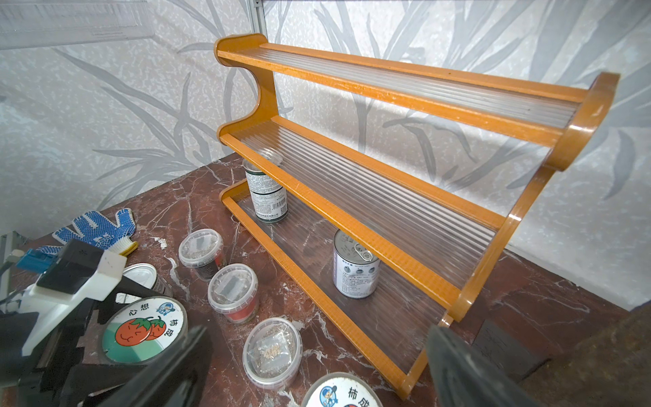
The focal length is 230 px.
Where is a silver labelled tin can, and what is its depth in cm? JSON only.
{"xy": [356, 273], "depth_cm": 32.5}
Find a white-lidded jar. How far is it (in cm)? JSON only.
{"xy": [272, 352], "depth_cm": 27.4}
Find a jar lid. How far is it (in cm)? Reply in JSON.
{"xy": [202, 243], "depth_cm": 39.9}
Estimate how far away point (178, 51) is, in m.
0.603
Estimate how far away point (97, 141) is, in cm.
56.4
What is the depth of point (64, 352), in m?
0.220
